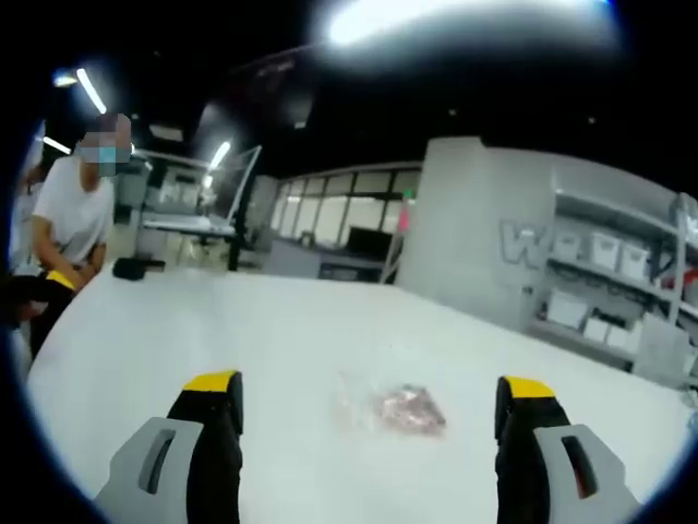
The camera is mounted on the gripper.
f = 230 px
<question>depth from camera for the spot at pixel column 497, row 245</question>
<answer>232.4 centimetres</answer>
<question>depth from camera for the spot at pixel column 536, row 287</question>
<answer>194.7 centimetres</answer>
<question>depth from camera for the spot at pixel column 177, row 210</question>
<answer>358.8 centimetres</answer>
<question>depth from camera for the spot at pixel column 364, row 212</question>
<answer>432.2 centimetres</answer>
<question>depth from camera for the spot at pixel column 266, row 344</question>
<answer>31.7 centimetres</answer>
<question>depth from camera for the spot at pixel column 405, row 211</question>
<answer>353.6 centimetres</answer>
